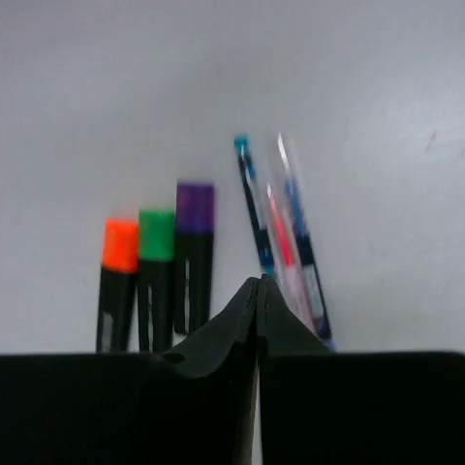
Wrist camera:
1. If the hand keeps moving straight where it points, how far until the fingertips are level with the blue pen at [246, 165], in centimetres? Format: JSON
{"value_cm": 11.3}
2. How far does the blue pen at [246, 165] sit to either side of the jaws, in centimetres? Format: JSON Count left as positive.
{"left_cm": 1.3}
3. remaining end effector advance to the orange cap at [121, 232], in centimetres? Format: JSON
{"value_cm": 8.9}
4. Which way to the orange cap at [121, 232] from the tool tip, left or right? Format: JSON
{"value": "left"}
